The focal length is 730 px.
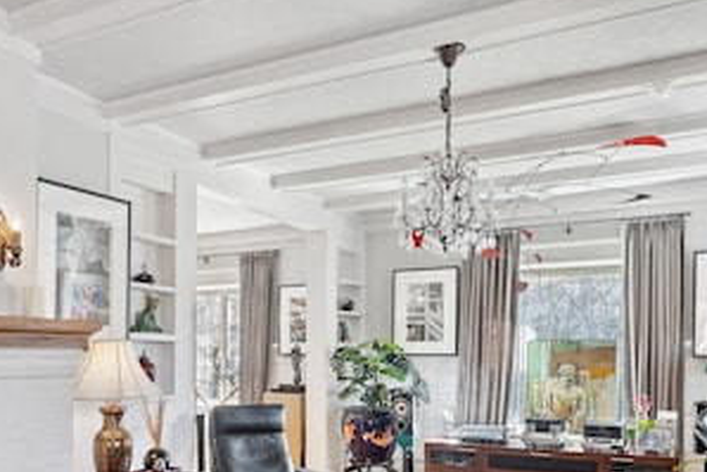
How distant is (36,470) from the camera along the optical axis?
2.86 metres

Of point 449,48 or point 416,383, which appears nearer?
point 449,48

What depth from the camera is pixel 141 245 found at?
15.2ft

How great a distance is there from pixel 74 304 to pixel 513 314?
157 inches

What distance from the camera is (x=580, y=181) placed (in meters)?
5.47

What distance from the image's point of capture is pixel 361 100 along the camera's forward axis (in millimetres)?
4143

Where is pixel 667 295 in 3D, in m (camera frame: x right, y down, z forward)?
(2.48, 0.50, 6.02)

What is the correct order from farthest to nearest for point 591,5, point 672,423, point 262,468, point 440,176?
point 672,423, point 262,468, point 440,176, point 591,5

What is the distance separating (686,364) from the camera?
19.4 ft

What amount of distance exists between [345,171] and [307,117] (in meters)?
1.07

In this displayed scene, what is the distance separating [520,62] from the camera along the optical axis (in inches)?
143

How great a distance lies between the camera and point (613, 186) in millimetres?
5842

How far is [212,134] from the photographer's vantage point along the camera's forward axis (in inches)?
186

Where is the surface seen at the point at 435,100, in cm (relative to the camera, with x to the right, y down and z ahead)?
(43, -71, 416)

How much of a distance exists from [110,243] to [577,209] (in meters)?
3.99

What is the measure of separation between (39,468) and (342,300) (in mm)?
4296

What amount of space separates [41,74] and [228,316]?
16.4ft

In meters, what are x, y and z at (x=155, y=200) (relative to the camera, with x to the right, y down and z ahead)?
(-1.31, -0.22, 4.76)

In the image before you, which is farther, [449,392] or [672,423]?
[449,392]

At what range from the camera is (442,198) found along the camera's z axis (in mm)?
3427

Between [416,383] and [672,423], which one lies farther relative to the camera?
[416,383]

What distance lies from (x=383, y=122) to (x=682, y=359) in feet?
11.0

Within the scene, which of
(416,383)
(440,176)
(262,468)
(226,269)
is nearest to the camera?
(440,176)
